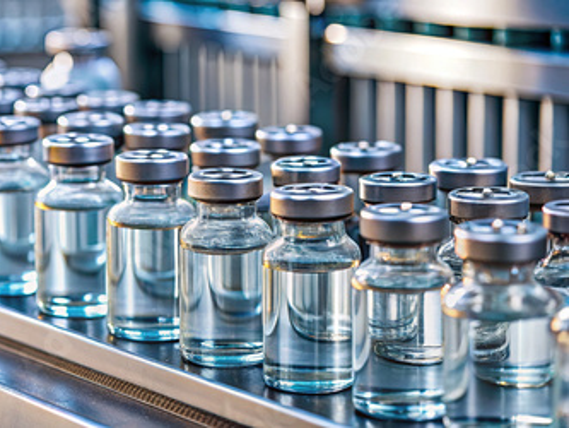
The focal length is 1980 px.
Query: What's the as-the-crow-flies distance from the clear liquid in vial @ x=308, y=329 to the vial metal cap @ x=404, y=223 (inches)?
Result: 1.6 in.
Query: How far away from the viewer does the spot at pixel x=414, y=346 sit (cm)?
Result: 45.0 cm.
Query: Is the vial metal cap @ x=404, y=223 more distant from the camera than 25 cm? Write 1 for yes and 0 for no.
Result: 1
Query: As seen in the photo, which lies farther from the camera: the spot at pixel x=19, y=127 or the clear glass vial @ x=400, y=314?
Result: The spot at pixel x=19, y=127.
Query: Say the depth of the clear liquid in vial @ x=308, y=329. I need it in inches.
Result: 18.3 in.
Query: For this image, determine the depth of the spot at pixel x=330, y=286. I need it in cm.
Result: 46.3 cm.
